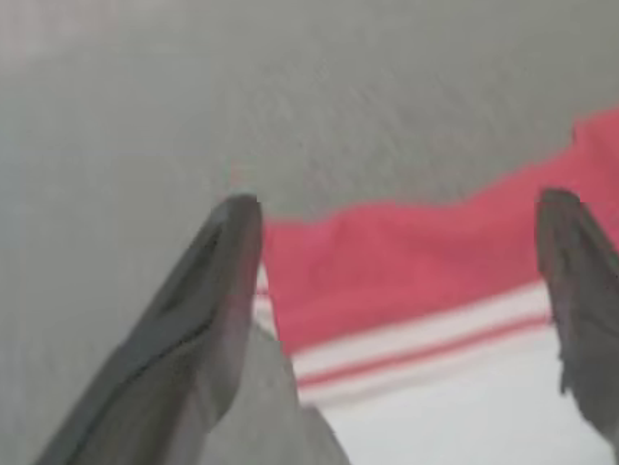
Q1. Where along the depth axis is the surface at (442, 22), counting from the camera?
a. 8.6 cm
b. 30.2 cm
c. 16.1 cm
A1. b

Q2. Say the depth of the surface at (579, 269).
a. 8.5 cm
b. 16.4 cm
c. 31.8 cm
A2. a

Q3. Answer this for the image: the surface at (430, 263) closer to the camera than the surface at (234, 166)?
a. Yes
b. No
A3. a

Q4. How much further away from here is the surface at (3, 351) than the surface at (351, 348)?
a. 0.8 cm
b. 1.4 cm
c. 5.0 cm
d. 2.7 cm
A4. c

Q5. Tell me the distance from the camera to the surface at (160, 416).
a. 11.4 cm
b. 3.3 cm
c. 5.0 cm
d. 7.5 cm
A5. d

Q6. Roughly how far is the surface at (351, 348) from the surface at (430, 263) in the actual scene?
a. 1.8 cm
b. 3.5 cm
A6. b

